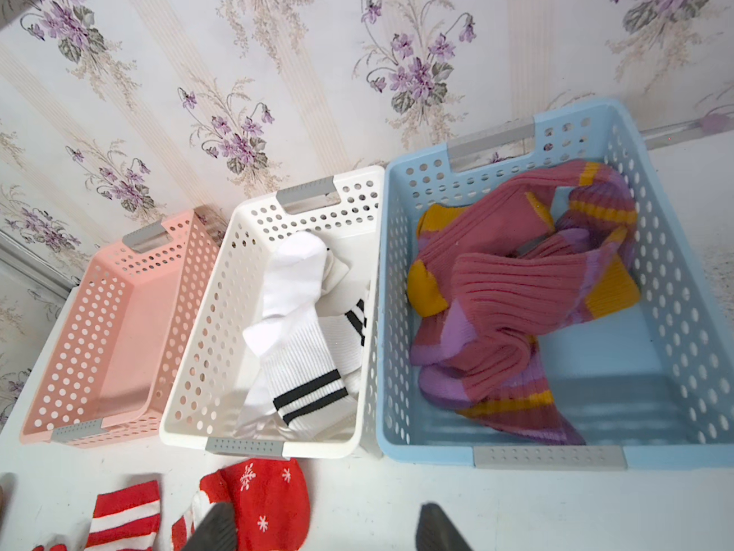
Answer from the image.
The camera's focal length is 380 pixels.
Query: Which side of the pink basket seen at (80, 432) would you tap to send it away from the middle of the picture, right or left?
Result: Right.
Query: Suppose the planner mirrors the frame horizontally. Which side, left or right, holds the blue basket seen at (549, 456)?
Result: Left.
